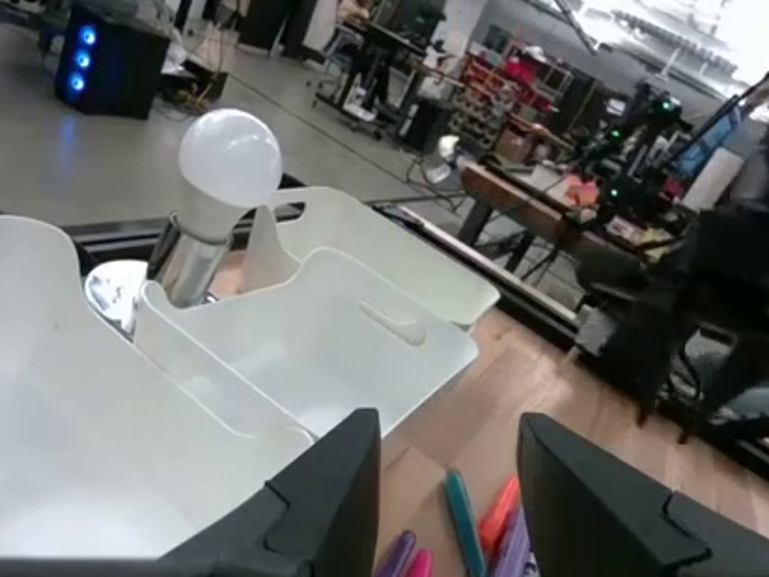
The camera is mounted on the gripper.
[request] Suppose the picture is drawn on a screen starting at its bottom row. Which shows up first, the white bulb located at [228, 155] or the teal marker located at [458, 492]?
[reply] the teal marker
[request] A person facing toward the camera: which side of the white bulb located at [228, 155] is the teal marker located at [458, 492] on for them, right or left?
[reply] left
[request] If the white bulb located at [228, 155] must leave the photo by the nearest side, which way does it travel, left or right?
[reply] left
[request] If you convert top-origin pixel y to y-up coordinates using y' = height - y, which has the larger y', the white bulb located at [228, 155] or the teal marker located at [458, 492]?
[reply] the white bulb
